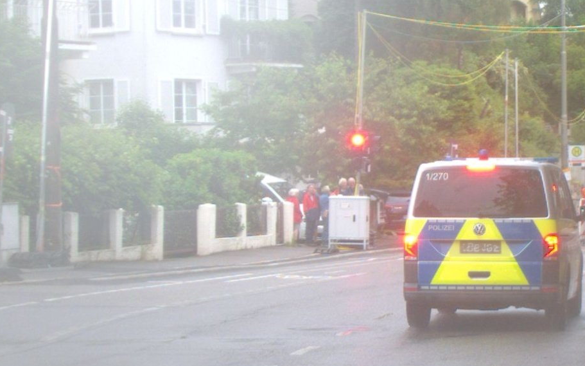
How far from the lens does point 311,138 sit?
62.0 m

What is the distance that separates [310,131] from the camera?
6201 centimetres

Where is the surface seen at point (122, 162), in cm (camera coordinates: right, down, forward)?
(-343, -42, 4425)

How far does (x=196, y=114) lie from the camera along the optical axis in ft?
229

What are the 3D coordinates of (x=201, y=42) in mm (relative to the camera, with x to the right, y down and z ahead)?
(-2901, -4460, 70230)

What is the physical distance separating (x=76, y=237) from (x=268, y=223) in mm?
12795

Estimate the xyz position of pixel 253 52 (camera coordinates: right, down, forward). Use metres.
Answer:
(-1.30, -4.26, 72.52)

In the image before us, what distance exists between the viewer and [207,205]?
5096 centimetres

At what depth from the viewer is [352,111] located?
202ft

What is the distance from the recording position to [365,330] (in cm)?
2464

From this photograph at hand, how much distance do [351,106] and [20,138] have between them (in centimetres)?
2280

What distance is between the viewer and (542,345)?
22593mm

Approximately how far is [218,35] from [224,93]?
187 cm

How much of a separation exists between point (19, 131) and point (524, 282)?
684 inches

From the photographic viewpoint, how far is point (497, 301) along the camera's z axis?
2445cm

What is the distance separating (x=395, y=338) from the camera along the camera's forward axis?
2374 cm
